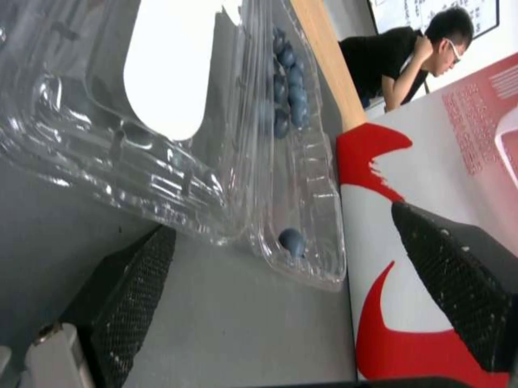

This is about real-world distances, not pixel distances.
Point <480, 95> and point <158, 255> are 36.1 cm apart.
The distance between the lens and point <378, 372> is 25.6 cm.
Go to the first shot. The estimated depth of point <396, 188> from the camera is 30.5 cm.
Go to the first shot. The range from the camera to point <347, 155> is 37.3 cm.
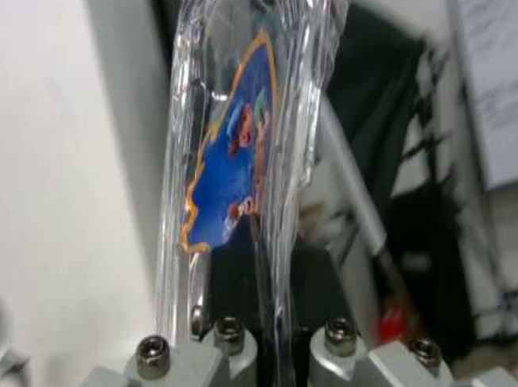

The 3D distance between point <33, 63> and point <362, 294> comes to 186.8 cm.
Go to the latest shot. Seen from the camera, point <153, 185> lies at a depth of 84.1 cm.
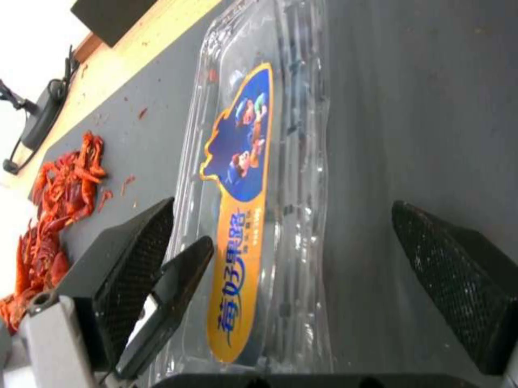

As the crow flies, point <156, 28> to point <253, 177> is 37.0 cm.
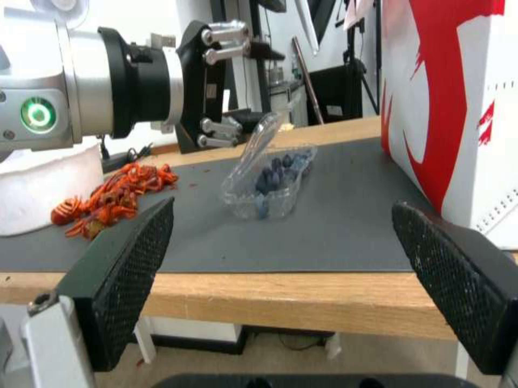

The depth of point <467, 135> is 19.1 cm.
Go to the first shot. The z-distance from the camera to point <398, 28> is 154.3 cm.
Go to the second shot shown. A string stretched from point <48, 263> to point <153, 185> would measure 28.5 cm.
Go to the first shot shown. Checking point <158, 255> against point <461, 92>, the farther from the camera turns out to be point <461, 92>.
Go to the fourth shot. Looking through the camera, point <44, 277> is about 32.0 cm away.
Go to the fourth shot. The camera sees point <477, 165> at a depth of 18.4 cm.
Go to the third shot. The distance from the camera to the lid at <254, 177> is 15.0 cm.
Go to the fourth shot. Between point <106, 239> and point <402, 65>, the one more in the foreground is point <106, 239>.
